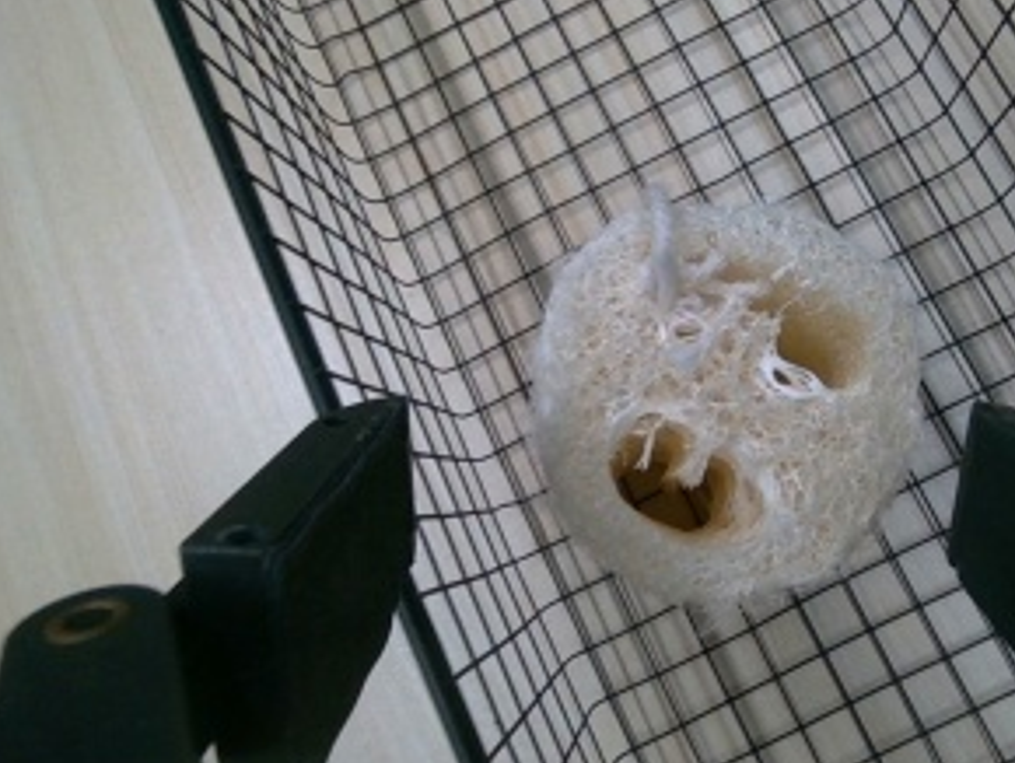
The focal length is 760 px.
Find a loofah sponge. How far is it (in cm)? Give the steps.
Location: (726, 393)
Opposite edges: (701, 602), (746, 209)
Span in the image = √((746 − 701)² + (602 − 209)²) = 396 px
Actual span ≈ 5.9 cm
Distance = focal length × actual span ÷ span in the image = 760 × 5.9 ÷ 396 = 11.3 cm
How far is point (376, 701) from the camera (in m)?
0.19
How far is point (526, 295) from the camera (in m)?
0.20
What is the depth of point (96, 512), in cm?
20.9
